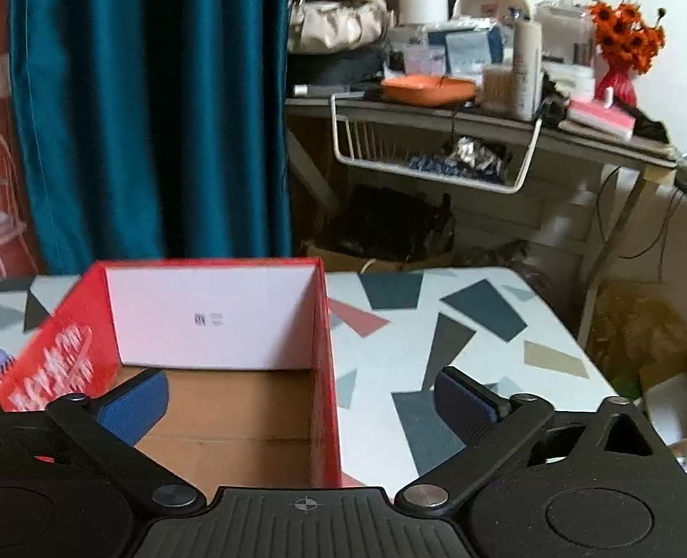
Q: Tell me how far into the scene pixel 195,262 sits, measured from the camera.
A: 0.40 m
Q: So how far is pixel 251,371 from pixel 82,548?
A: 0.41 m
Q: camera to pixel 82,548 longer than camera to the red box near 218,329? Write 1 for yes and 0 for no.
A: 0
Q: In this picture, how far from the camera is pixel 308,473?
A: 0.33 m
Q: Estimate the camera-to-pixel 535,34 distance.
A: 0.53 m
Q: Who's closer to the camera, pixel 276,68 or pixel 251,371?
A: pixel 251,371
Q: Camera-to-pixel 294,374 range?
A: 0.44 m
